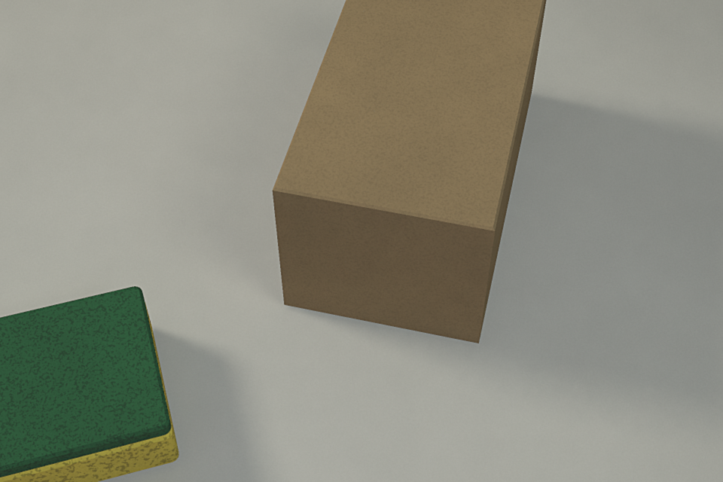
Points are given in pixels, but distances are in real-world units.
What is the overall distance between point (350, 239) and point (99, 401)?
99 mm

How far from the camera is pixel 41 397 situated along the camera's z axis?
1.203 ft

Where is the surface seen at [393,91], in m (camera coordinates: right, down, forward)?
(0.011, -0.053, 0.396)

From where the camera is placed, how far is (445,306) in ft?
1.298

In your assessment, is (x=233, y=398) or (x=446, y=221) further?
(x=233, y=398)

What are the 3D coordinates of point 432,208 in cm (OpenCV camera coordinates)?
(2.3, -1.1, 36.2)

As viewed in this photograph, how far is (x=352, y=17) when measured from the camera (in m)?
0.421

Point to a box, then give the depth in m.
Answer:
(407, 162), 0.375 m

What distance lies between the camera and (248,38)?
515 mm

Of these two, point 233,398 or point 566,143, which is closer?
point 233,398

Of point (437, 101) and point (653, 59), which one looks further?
point (653, 59)

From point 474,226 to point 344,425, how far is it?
87 mm

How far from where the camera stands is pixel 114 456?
0.365 metres

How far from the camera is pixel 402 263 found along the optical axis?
0.382 m

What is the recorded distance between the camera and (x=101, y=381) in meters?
0.370

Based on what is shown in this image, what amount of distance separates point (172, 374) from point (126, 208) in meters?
0.083

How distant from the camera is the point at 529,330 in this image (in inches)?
16.28

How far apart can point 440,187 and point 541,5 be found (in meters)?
0.101
